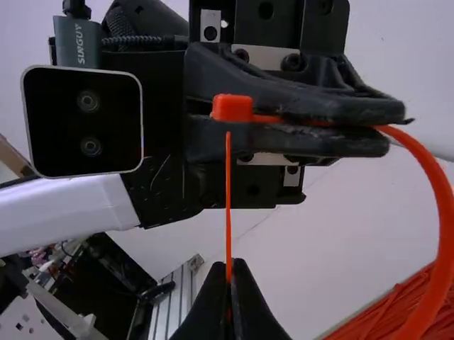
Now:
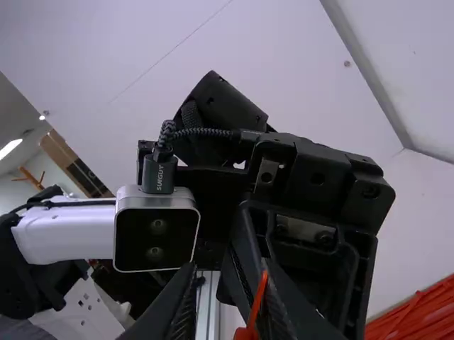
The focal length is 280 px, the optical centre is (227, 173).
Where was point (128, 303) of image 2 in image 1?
[92, 315]
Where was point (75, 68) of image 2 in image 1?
[14, 55]
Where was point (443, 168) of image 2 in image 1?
[410, 158]
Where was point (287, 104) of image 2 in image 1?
hidden
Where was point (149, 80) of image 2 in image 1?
hidden
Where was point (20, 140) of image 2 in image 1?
out of view
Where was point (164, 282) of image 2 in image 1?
[135, 287]
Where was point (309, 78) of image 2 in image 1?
hidden
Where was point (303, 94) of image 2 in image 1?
hidden
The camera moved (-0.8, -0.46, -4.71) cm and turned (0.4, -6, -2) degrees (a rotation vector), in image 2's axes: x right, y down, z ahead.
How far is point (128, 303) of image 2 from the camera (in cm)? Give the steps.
Same point in image 1: (92, 315)
Lens distortion: small
Corrected for the turn = (92, 315) rotated by (-0.4, 6, 2) degrees = (122, 307)
Disparity in x = 122 - 128 = -6 px, too small to triangulate
Depth by eye ~ 108.2 cm
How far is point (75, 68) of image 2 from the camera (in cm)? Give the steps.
Same point in image 1: (14, 55)
Lens distortion: small
Corrected for the turn = (14, 55) rotated by (-0.4, 6, 2) degrees = (61, 59)
Disparity in x = 61 - 75 = -14 px
Pixels from centre = 61 - 227 = -166 px
Depth = (focal length * move right - pixels from centre * move ahead) / disparity = (280 * (-0.8) - (-166) * (-4.71)) / (-14) = (-224 - 781.86) / (-14) = -1005.86 / (-14) = 71.8 cm
